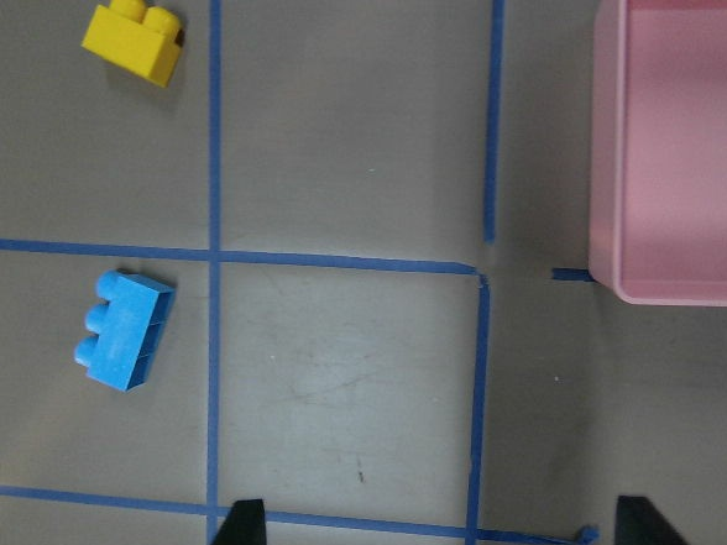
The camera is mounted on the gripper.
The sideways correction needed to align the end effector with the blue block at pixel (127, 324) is 24.6 centimetres to the left.
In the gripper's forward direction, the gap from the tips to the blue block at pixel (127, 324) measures 33.0 centimetres.
